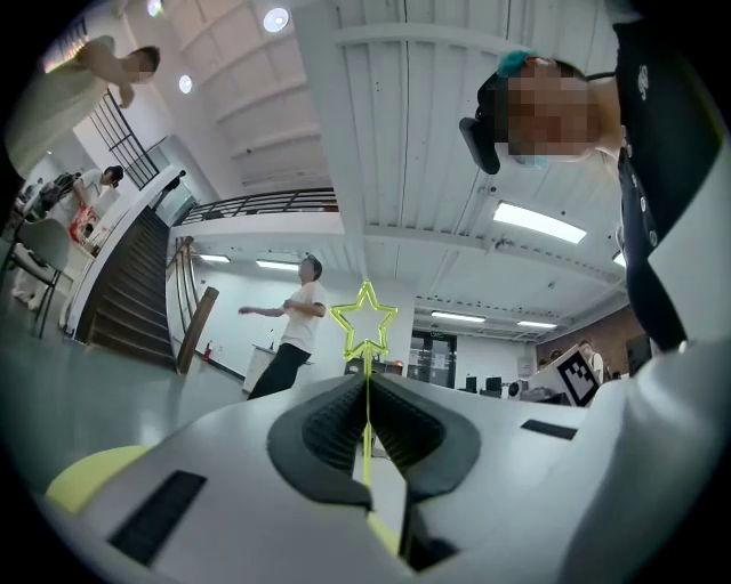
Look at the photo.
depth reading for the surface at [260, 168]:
4.80 m
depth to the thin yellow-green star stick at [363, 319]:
2.94 m
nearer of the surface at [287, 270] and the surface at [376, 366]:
the surface at [376, 366]
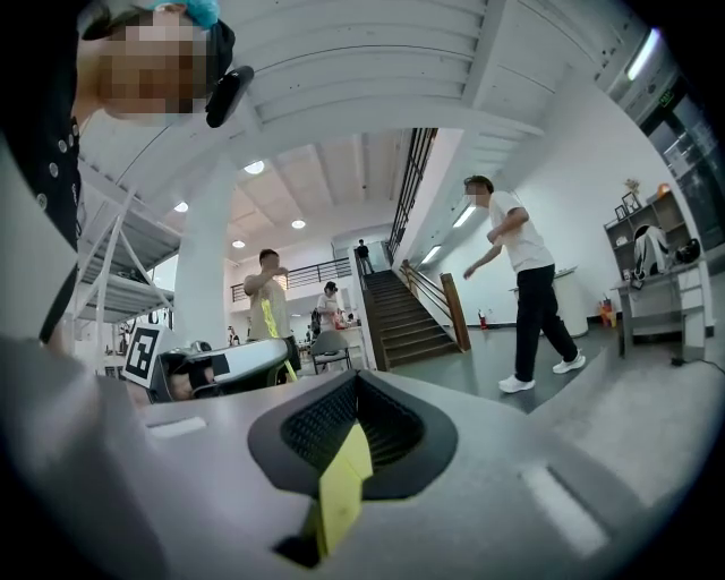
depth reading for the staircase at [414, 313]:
3.67 m
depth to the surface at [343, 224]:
7.29 m
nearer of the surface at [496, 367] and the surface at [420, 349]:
the surface at [496, 367]
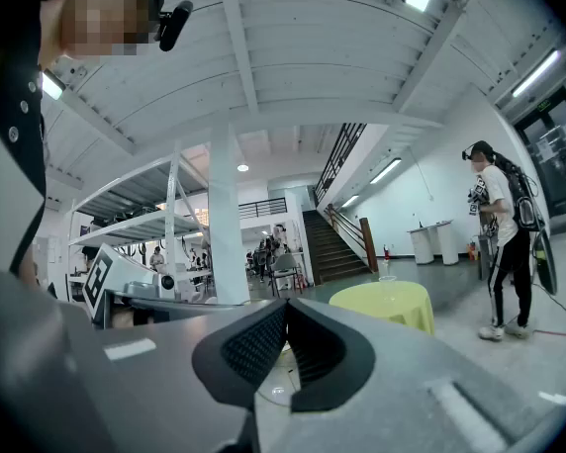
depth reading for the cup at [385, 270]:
2.79 m
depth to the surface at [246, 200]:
7.76 m
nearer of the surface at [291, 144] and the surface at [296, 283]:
the surface at [296, 283]
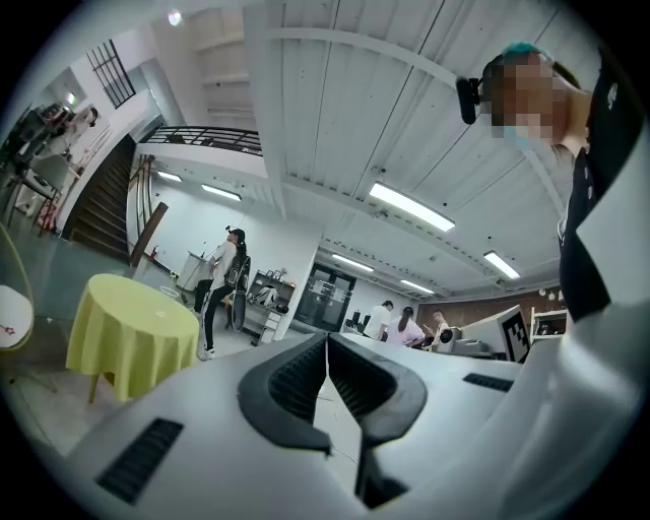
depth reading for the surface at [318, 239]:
3.52 m
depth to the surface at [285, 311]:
2.73 m
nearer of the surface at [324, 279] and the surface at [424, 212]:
the surface at [424, 212]
